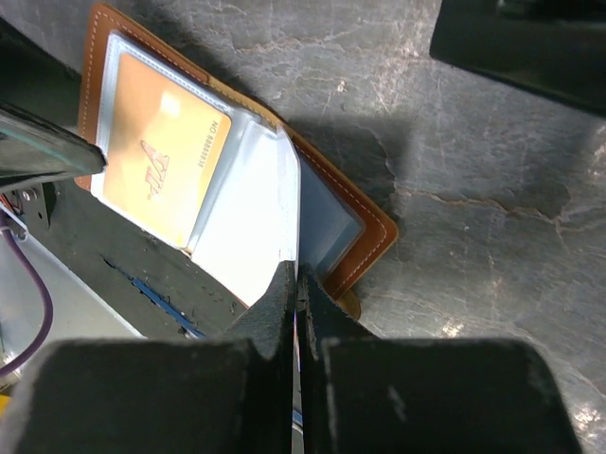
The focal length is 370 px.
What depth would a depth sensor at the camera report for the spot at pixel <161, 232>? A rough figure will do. around 19 centimetres
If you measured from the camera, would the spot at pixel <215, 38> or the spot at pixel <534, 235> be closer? the spot at pixel <534, 235>
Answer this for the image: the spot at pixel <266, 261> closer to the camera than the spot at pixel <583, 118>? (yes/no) no
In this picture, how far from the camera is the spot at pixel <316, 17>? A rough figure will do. around 13 centimetres
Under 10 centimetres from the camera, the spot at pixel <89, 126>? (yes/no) no
